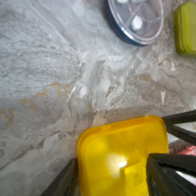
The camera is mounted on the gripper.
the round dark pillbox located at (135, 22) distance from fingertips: 12.6 cm
